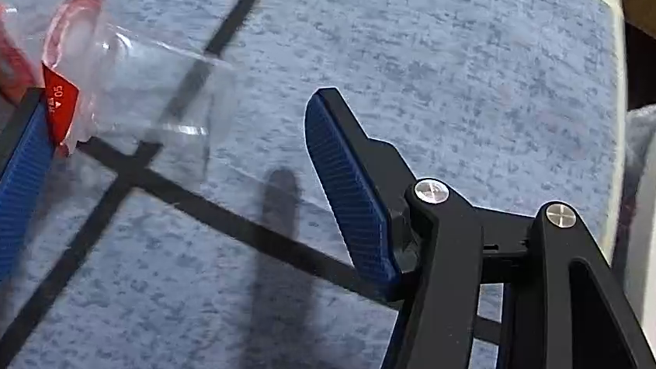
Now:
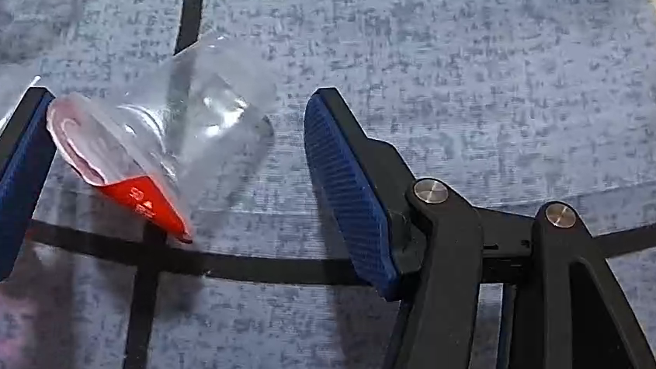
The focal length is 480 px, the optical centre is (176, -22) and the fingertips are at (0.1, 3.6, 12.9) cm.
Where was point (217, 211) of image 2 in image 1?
[206, 157]
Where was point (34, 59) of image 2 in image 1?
out of view
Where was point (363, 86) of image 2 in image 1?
[363, 112]
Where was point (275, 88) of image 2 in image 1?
[293, 80]
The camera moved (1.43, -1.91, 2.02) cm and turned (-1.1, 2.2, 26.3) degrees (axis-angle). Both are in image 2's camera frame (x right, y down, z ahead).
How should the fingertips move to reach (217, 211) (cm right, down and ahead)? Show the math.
In image 1: (206, 157)
Lens distortion: too large to triangulate
Depth by eye ≈ 11.2 cm
Right of the camera ≈ 1.1 cm
Down from the camera ≈ 6.0 cm
Offset = (right, down, depth) - fingertips = (1.1, 6.0, 11.2) - (0.1, 3.6, 12.9) = (1.0, 2.4, -1.7) cm
Between the fingers? maybe
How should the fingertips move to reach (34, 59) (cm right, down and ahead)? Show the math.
In image 1: out of view, so can't triangulate
Depth by eye ≈ 15.7 cm
Right of the camera ≈ -4.8 cm
Down from the camera ≈ 2.8 cm
Offset = (right, down, depth) - fingertips = (-4.8, 2.8, 15.7) - (0.1, 3.6, 12.9) = (-4.9, -0.8, 2.8) cm
Between the fingers? no
